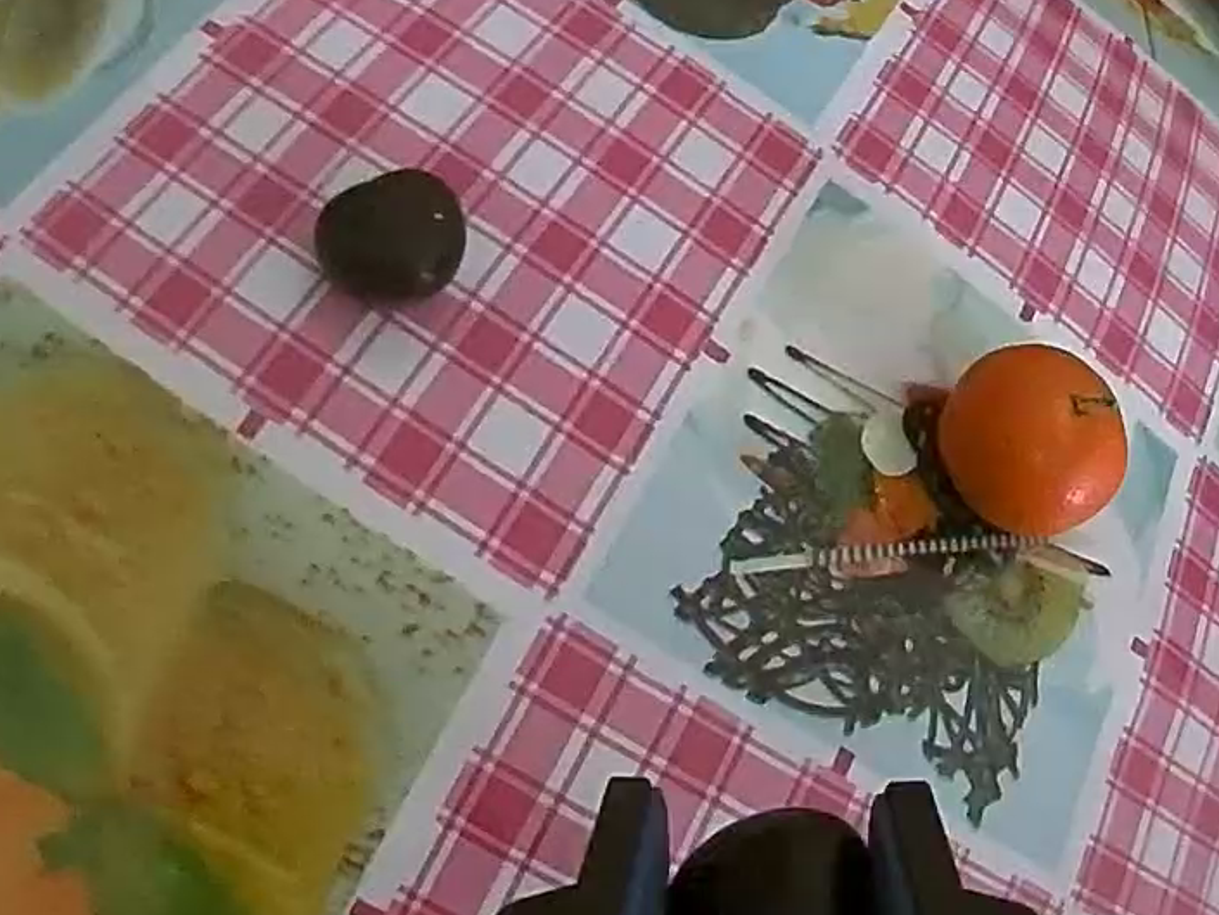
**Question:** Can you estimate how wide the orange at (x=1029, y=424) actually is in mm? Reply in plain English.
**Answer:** Somewhere near 39 mm.

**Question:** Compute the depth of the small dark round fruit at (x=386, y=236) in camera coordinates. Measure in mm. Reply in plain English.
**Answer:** That's 170 mm.

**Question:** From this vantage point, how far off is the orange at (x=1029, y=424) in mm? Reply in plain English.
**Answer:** About 203 mm.

